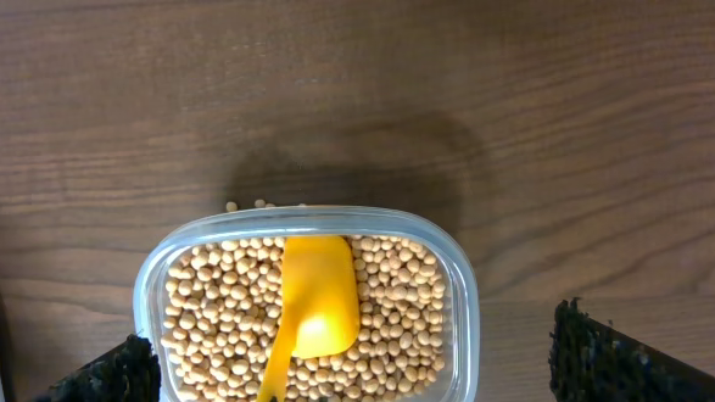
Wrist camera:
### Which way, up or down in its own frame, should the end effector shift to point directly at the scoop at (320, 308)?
Down.

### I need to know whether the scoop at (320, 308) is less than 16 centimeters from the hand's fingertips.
Yes.

